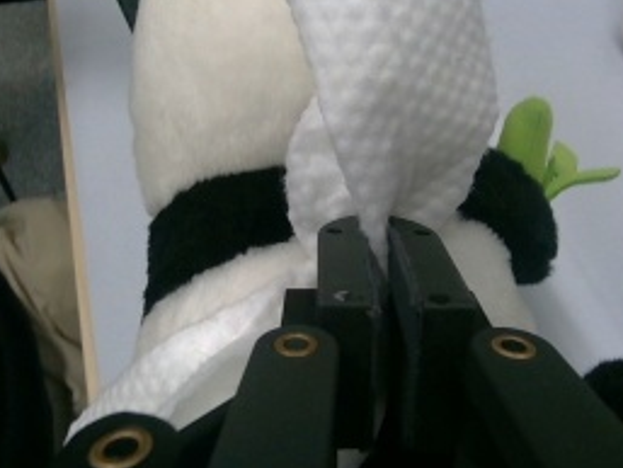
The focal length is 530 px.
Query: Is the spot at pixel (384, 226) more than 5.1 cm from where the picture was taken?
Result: yes
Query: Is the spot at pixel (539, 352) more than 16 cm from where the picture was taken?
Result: no
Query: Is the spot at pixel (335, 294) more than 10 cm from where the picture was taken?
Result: no
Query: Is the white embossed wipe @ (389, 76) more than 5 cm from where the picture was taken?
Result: yes
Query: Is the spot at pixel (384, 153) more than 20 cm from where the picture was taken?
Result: no
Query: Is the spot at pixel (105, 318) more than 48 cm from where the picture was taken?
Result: no
